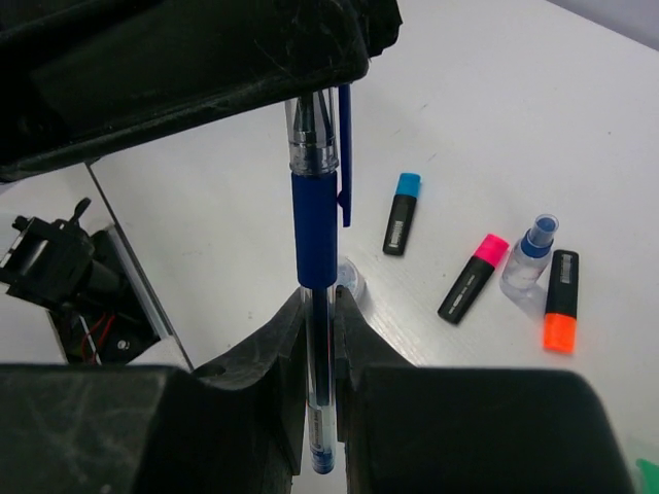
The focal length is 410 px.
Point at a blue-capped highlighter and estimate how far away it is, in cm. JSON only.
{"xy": [404, 205], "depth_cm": 47.0}
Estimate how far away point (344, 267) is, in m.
0.414
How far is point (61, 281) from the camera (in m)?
0.400
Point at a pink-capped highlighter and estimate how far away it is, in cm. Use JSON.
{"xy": [492, 247], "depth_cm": 42.6}
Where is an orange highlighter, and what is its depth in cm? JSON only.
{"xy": [563, 278], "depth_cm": 39.9}
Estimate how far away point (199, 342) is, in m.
0.463
